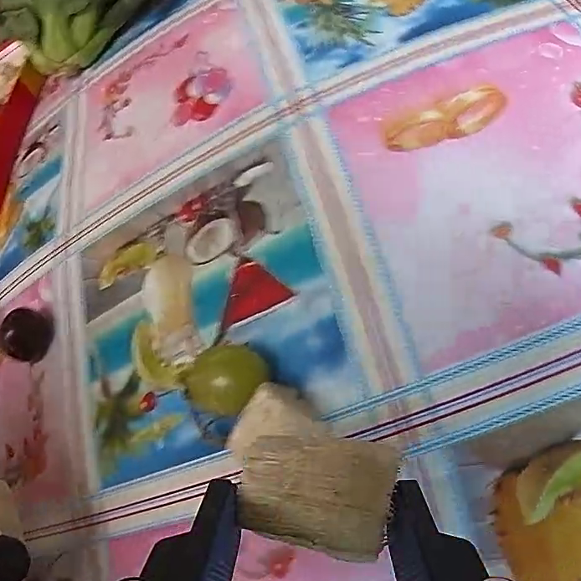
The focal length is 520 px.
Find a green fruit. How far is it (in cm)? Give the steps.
Location: (223, 377)
Edges: (195, 407), (253, 350)
Size in the image = sqrt((253 - 195)^2 + (407 - 350)^2) = 81 px
Actual size: about 2.9 cm
Depth = focal length * actual size / size in the image = 520 * 2.9 / 81 = 18.6 cm
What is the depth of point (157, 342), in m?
0.215
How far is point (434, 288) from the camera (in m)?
0.172
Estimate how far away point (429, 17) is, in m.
0.203
